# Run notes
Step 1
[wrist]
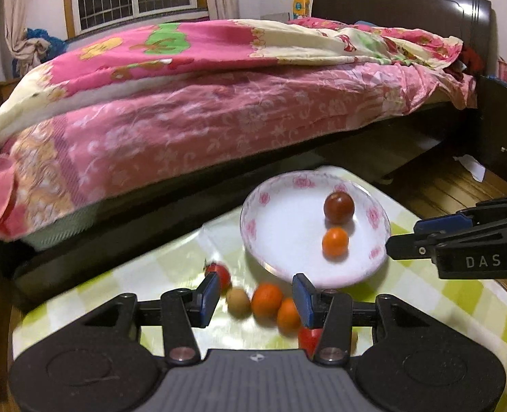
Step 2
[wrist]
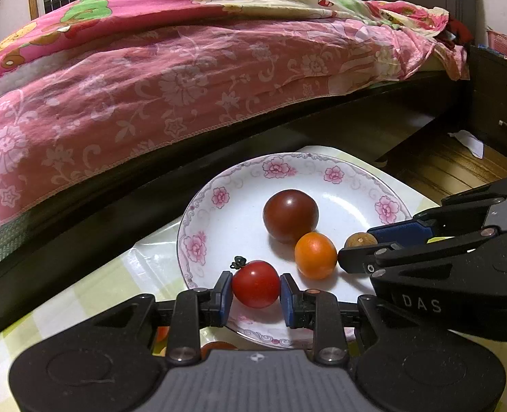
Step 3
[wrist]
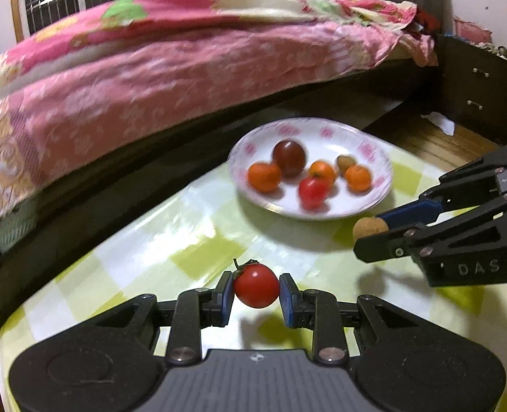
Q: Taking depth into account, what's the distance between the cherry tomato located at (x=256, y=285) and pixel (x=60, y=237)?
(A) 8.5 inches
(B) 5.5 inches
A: A
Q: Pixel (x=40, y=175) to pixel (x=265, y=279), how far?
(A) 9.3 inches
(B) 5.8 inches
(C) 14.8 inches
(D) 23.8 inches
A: A
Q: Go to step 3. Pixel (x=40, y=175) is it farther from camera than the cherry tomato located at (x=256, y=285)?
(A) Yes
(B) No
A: A
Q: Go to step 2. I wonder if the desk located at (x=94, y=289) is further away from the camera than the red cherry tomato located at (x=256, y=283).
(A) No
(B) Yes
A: B
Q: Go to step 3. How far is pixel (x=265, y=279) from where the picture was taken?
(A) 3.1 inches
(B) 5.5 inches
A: B
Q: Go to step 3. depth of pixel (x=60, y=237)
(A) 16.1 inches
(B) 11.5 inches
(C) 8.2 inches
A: C
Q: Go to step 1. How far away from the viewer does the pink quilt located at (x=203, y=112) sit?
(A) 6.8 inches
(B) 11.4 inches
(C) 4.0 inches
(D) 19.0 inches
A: B
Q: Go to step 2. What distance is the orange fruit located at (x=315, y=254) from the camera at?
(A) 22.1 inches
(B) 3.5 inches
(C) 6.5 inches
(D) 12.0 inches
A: C
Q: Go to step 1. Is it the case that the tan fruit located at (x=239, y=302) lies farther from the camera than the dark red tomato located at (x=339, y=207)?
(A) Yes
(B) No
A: B
